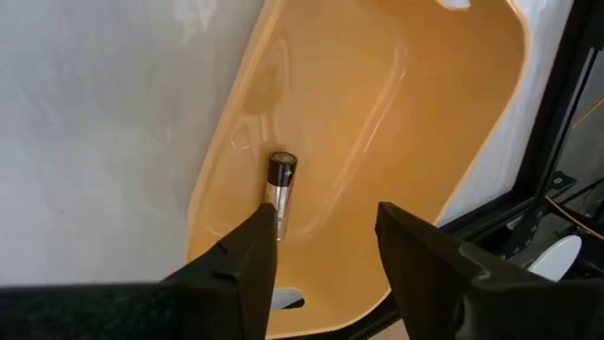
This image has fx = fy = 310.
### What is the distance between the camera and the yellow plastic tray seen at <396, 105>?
0.17 meters

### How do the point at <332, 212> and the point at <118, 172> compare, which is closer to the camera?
the point at <118, 172>

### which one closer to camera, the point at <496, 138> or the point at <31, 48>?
the point at <31, 48>

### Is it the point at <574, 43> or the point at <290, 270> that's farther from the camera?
the point at <574, 43>

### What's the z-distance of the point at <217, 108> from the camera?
0.14 meters

